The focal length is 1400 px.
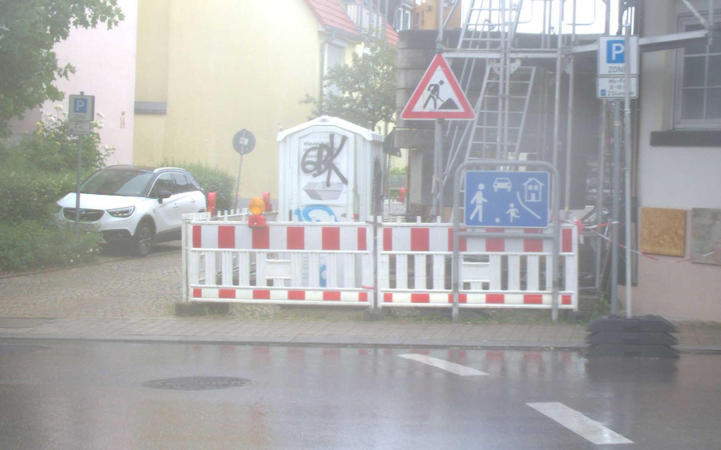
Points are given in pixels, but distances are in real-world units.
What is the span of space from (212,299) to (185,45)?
2705 centimetres

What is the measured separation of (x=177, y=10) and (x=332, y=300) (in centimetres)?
2922

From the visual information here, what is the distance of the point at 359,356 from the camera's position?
598 inches

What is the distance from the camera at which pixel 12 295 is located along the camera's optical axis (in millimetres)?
18101

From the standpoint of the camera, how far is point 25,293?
18257 mm

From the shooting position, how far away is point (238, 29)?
41.2m

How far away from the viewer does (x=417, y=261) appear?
1851cm

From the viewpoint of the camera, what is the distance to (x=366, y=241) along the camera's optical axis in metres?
15.1

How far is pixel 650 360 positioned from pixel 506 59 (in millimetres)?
4467

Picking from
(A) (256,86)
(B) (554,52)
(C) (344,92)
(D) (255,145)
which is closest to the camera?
(B) (554,52)

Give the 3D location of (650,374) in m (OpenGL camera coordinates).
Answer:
(2.52, -1.30, -12.16)

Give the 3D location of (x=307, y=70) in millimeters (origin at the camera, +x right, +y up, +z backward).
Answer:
(-1538, 4474, -40705)

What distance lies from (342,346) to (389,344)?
462 mm

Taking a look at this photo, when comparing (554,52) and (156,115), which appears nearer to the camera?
(554,52)

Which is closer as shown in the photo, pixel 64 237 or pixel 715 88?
pixel 715 88

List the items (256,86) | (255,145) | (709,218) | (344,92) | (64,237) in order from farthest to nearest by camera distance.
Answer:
(256,86), (344,92), (255,145), (64,237), (709,218)

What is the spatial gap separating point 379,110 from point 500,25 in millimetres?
21302

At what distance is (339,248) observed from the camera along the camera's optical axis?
49.9 ft

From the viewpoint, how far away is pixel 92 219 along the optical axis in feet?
76.2

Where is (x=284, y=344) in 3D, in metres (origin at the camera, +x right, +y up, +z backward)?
(-0.73, -1.16, -13.54)

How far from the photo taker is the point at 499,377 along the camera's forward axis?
11289mm

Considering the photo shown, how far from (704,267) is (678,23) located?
8.96 feet

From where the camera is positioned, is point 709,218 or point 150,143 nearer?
point 709,218
